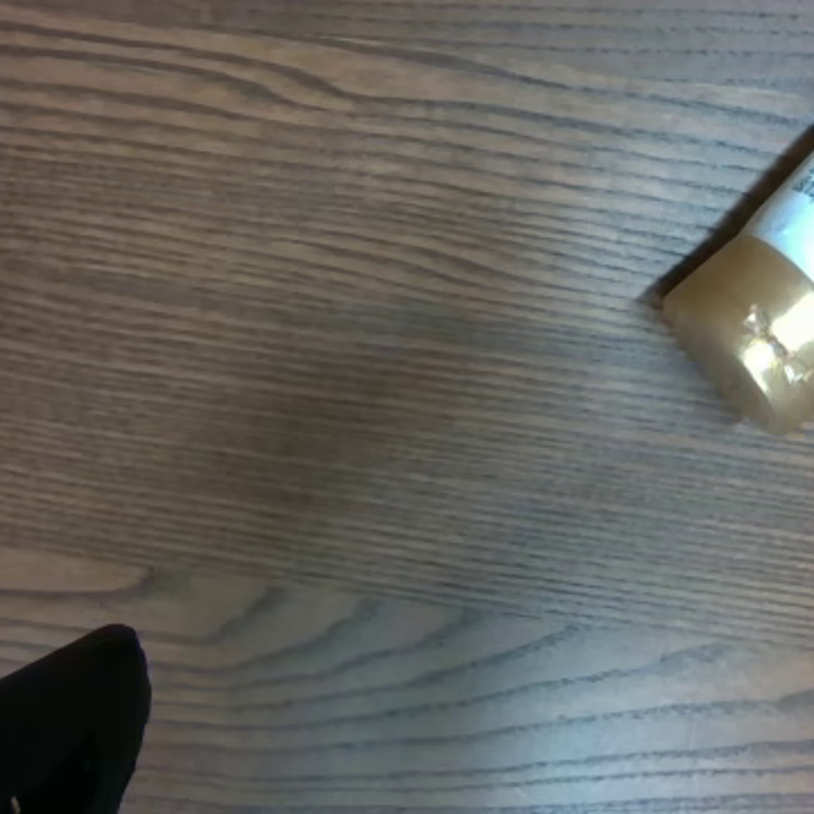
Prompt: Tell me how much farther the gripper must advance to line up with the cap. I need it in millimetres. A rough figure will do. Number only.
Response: 90

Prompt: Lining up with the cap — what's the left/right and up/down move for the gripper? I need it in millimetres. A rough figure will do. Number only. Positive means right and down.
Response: [+56, -15]

